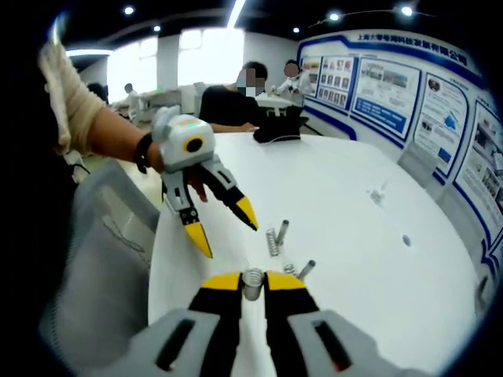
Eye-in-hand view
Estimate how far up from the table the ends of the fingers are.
124 mm

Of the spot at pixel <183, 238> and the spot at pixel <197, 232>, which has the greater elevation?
The spot at pixel <197, 232>

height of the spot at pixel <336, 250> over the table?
0 mm

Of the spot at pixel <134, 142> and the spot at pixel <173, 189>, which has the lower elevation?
The spot at pixel <173, 189>

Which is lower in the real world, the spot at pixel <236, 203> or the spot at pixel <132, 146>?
The spot at pixel <236, 203>

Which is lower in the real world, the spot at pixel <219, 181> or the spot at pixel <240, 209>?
The spot at pixel <240, 209>

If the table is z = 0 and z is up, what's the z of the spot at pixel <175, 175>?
129 mm

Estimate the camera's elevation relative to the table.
250 mm

